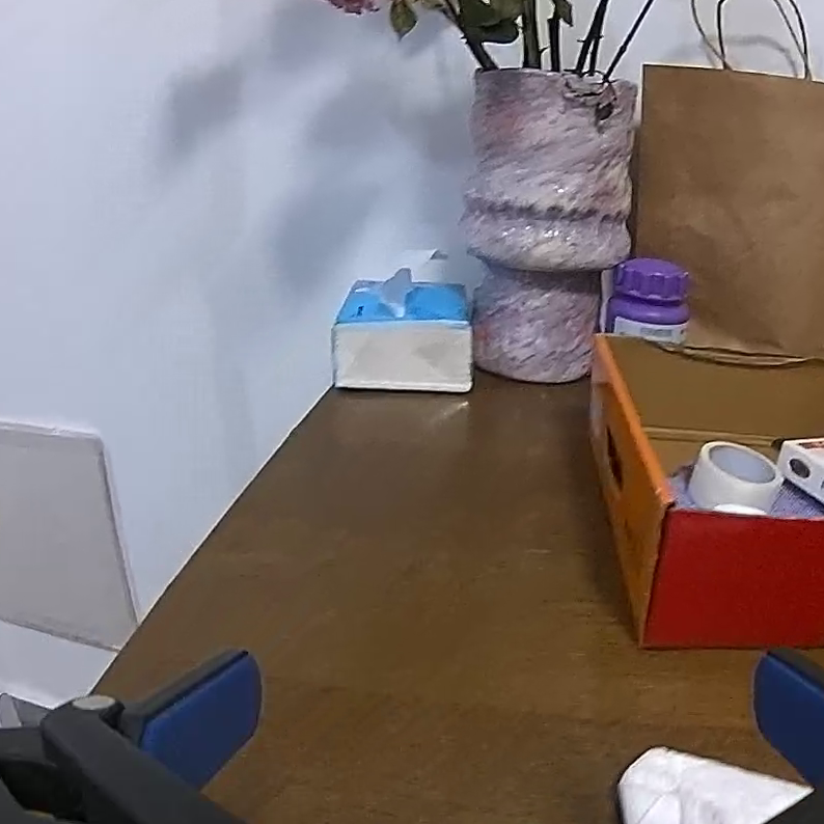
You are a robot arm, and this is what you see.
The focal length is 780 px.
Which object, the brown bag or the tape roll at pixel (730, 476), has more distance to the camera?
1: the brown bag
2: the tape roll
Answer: 1: the brown bag
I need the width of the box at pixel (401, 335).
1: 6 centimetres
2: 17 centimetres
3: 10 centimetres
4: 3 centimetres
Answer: 3: 10 centimetres
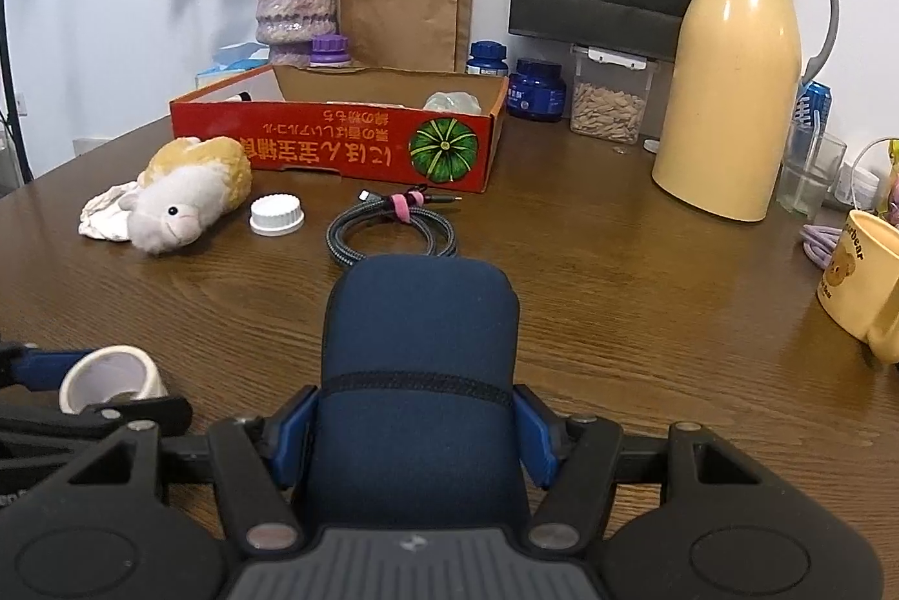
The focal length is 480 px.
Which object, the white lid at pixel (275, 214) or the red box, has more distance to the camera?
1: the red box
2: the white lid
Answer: 1: the red box
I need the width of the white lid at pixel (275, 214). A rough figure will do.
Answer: 4 centimetres
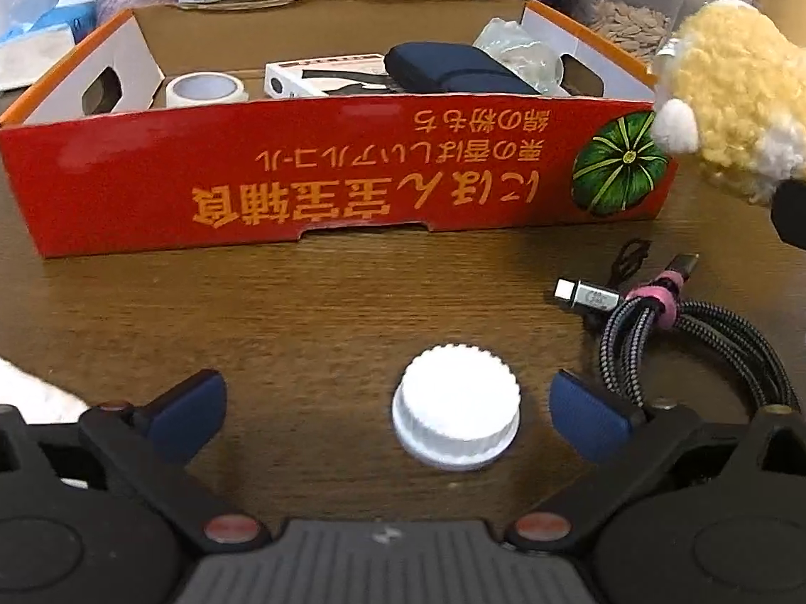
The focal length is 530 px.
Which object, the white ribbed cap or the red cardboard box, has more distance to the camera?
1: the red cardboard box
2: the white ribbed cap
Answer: 1: the red cardboard box
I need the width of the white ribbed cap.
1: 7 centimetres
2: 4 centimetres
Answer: 2: 4 centimetres
